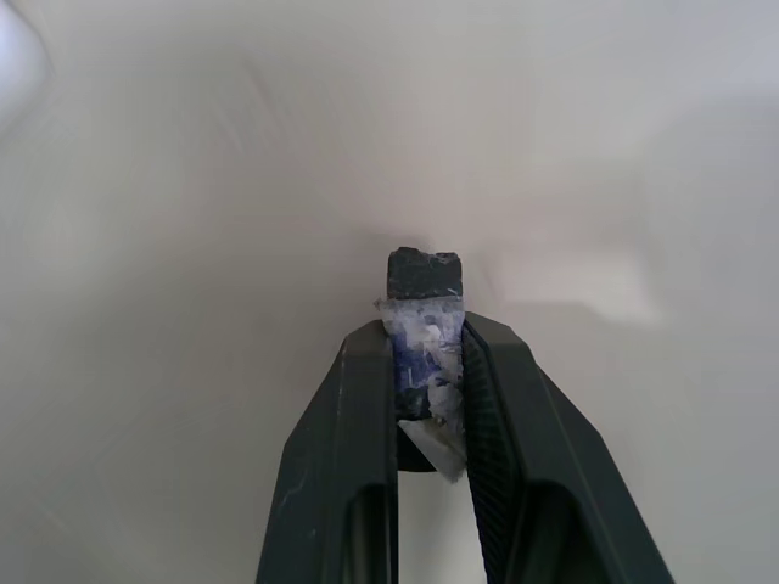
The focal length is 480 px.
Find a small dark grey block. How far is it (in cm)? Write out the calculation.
Pixel: (425, 274)
Edges: (387, 273), (461, 273)
Size in the image = 461 - 387 = 74 px
True size ≈ 1.4 cm
Depth = focal length * true size / size in the image = 480 * 1.4 / 74 = 9.1 cm
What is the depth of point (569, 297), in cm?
12.2
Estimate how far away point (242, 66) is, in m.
0.134
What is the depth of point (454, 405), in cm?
8.3
